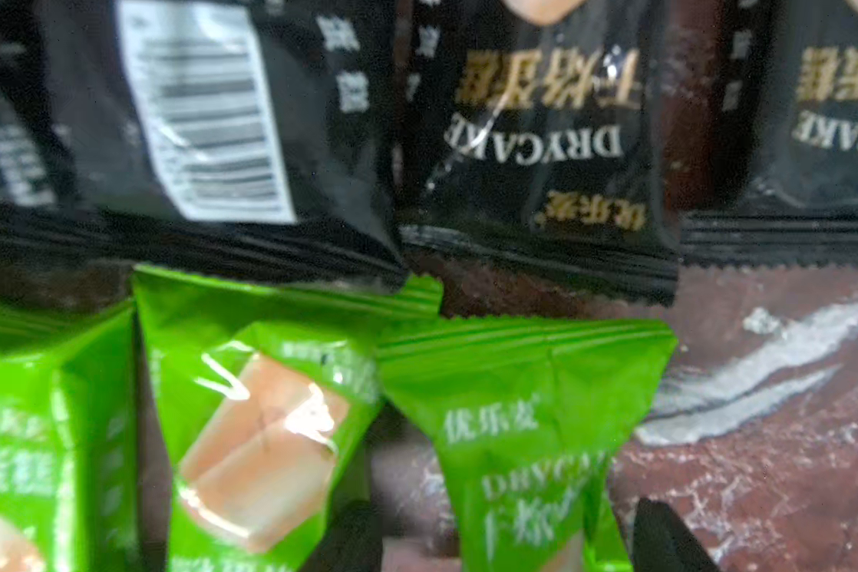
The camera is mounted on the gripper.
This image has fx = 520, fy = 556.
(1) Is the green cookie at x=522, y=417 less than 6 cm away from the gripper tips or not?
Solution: yes
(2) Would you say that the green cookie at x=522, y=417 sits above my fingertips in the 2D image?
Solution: yes
